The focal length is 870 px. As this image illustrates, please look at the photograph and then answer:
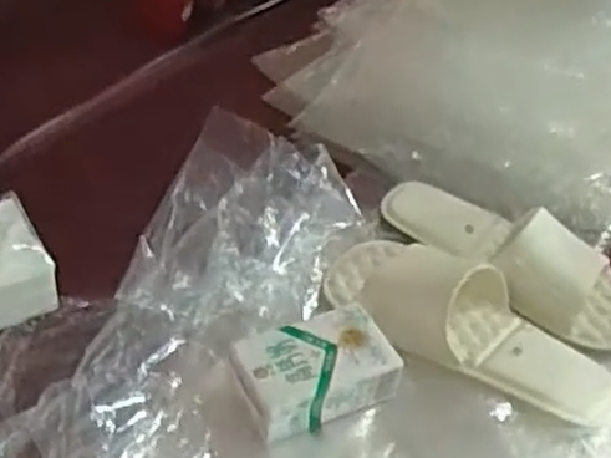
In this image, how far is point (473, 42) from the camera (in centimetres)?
80.5

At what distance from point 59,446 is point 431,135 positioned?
1.333 ft

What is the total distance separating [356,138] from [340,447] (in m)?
0.312

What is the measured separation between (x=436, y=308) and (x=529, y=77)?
0.844 feet

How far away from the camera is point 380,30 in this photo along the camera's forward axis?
33.03 inches

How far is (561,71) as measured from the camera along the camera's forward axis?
2.582 feet

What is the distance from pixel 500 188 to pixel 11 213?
41.0 cm

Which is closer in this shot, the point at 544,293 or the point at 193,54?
the point at 544,293

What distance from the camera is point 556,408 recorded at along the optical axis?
604 millimetres

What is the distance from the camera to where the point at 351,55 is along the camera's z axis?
0.840 m

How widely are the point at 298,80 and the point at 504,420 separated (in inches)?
16.67

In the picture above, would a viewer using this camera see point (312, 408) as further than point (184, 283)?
No

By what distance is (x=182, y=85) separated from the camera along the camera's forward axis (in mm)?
831

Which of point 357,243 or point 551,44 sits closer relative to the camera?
point 357,243

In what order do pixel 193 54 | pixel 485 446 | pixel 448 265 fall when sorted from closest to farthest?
pixel 485 446, pixel 448 265, pixel 193 54

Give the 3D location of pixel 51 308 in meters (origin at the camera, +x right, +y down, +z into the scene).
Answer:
(-0.193, 0.060, 0.653)

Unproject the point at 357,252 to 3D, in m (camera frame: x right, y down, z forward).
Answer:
(0.042, 0.019, 0.706)

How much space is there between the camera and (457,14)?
82.1 cm

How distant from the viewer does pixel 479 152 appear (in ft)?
2.476

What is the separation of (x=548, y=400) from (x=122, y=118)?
46.9 cm

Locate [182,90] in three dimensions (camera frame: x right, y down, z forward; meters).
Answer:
(-0.119, -0.134, 0.832)

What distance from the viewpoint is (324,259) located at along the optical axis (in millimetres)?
694

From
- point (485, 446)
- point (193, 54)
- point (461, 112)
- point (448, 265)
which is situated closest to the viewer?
point (485, 446)
